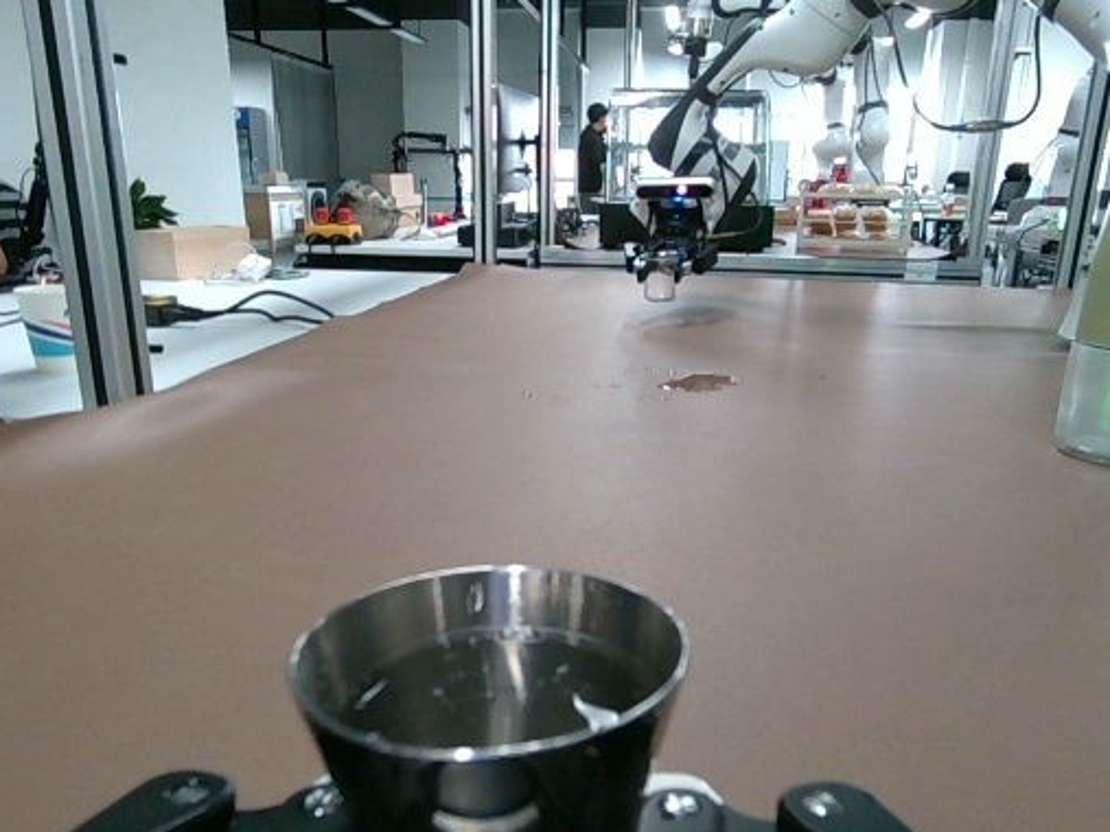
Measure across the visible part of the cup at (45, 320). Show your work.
Physical span ~ 8.8 cm
Opposite edges: (39, 285), (54, 371)
Span in pixels = sqrt((54 - 39)**2 + (371 - 285)**2) = 87 px
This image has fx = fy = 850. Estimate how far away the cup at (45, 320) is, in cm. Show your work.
Distance = focal length * physical span / span in pixels = 850 * 8.8 / 87 = 86.0 cm
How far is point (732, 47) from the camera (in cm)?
124.1
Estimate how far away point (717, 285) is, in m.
1.594
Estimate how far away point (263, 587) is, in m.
0.406
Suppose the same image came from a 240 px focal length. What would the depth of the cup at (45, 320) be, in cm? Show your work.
Distance = focal length * physical span / span in pixels = 240 * 8.8 / 87 = 24.3 cm
